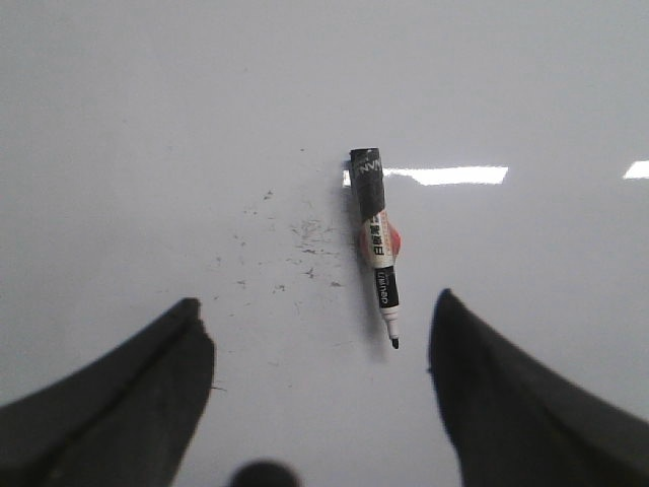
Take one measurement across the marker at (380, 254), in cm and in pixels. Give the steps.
True span ~ 13.4 cm
Edges: (360, 149), (398, 340)
Span in the image = sqrt((398 - 360)**2 + (340 - 149)**2) = 195 px
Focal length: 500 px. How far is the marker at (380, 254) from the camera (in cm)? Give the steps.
Distance = focal length * true span / span in the image = 500 * 13.4 / 195 = 34.4 cm
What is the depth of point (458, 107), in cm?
36.6
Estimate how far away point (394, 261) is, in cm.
35.7
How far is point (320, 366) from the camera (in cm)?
37.0
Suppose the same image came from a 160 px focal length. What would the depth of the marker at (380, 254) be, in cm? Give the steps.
Distance = focal length * true span / span in the image = 160 * 13.4 / 195 = 11.0 cm
